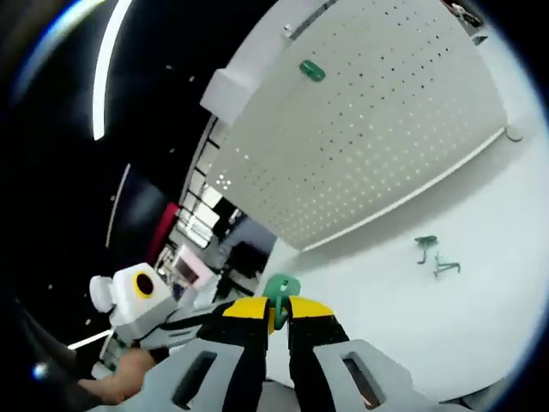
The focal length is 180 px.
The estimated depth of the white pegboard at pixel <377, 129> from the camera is 0.255 m.
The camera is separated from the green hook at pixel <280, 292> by 0.117 m.
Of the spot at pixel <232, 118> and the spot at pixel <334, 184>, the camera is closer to the spot at pixel <334, 184>.
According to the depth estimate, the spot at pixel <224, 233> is 2.994 m from the camera.
